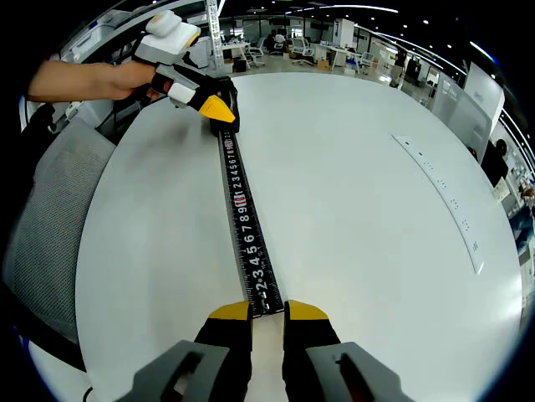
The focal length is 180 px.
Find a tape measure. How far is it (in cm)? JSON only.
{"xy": [259, 280], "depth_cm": 11.4}
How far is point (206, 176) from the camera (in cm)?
19.0
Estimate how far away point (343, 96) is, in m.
0.342
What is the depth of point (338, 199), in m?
0.166
